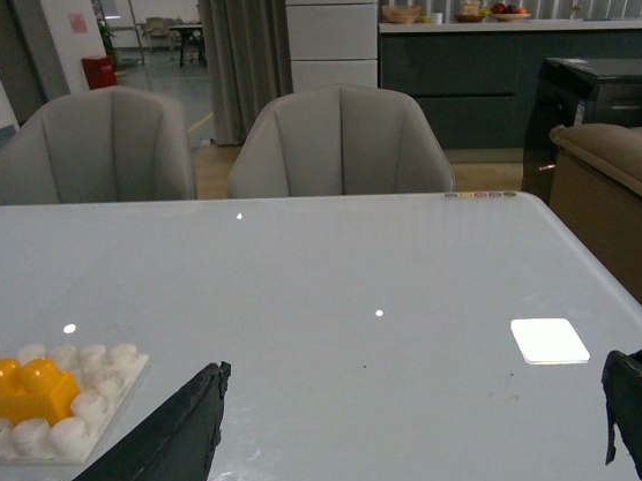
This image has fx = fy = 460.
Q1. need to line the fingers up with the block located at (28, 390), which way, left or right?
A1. The block located at (28, 390) lies to the gripper's left.

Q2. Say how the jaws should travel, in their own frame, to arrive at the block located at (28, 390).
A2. The TCP reaches the block located at (28, 390) after a tool-frame translation of 285 millimeters left, 213 millimeters down and 200 millimeters forward.

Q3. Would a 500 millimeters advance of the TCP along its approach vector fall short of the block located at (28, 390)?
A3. Nope

